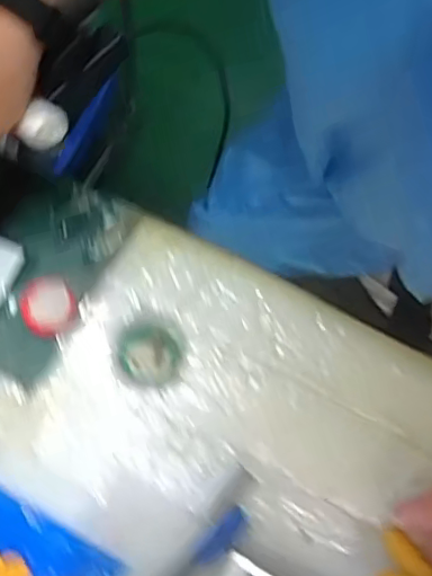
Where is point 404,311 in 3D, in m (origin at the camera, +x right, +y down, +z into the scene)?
(0.137, 0.017, 0.473)

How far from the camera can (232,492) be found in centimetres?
41.9

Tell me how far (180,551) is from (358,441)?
137 millimetres

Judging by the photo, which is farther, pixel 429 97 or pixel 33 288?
pixel 33 288

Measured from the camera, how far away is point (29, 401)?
427 millimetres

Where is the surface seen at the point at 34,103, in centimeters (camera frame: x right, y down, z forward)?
(-11.8, -12.0, 39.5)

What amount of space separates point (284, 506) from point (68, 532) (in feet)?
0.455

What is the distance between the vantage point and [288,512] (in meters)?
0.419

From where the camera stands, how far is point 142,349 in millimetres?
445

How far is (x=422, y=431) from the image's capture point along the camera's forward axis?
439 mm

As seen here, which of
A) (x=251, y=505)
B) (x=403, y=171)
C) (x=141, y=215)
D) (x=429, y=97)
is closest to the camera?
(x=429, y=97)

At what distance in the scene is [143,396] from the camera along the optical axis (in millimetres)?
435

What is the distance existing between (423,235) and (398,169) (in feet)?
0.134

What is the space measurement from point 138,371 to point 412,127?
0.244 m

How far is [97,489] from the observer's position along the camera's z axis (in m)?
0.412

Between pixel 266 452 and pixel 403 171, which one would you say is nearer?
pixel 403 171

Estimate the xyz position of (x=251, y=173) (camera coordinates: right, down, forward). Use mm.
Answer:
(30, -99, 535)

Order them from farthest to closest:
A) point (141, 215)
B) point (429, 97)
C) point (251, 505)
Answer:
point (141, 215)
point (251, 505)
point (429, 97)

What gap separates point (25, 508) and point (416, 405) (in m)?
0.268

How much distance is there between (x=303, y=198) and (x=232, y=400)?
0.158 metres

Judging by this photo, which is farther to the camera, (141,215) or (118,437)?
(141,215)

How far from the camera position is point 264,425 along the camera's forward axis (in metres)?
0.437

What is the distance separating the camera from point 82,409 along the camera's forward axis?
42.8 centimetres
